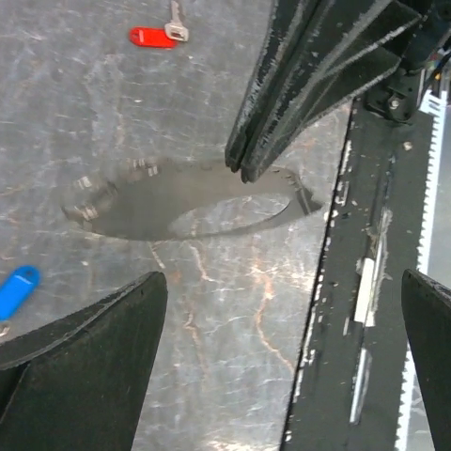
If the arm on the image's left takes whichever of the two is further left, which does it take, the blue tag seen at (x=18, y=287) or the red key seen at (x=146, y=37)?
the blue tag
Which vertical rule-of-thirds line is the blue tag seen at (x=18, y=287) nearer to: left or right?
left
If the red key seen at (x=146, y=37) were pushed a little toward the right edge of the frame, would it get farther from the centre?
no
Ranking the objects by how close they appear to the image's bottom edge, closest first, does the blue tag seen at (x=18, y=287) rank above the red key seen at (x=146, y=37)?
yes
